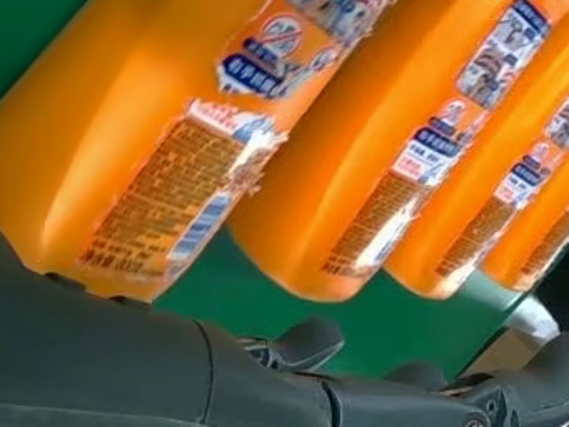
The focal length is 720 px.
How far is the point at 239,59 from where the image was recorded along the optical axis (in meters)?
0.24

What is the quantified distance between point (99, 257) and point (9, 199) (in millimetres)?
34

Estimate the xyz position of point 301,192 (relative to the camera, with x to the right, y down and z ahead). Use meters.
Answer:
(0.009, -0.010, 0.335)

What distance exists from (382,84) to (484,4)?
0.06 m

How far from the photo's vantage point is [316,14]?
0.24 meters

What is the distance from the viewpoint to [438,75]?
31.8 cm

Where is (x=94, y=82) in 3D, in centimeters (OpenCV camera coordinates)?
(-5.8, -4.2, 24.2)

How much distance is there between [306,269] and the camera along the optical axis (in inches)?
13.65

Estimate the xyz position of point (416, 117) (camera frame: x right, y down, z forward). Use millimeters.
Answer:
(61, -44, 324)

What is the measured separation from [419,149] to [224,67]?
130 millimetres

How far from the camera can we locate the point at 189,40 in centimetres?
23.1

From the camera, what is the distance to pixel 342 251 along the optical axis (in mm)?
351

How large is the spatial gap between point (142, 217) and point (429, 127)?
0.464 ft

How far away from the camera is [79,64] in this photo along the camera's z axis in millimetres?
247

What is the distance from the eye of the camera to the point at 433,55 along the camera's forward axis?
315 millimetres

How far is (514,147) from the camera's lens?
41.1 cm
